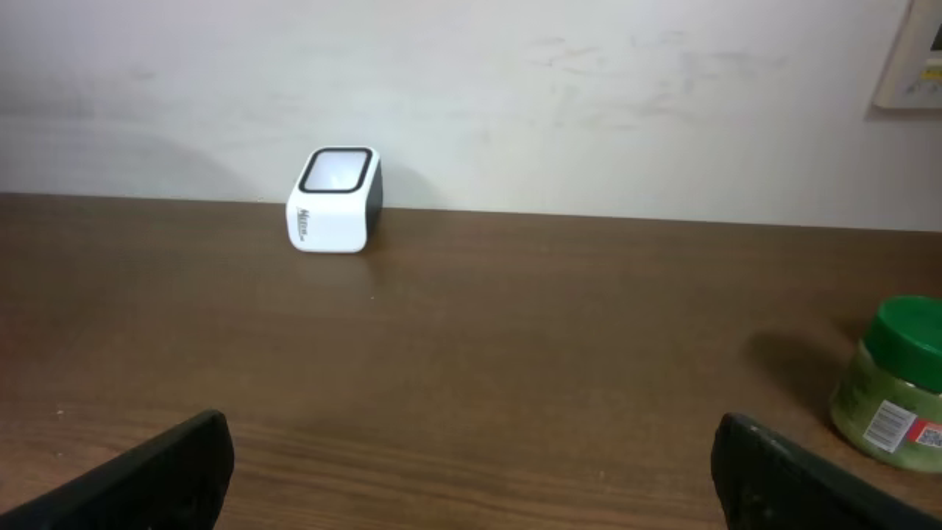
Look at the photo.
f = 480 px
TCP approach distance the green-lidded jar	14.4 centimeters
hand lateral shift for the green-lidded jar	right by 23.9 centimeters
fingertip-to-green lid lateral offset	right by 23.9 centimeters
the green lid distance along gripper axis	15.0 centimeters
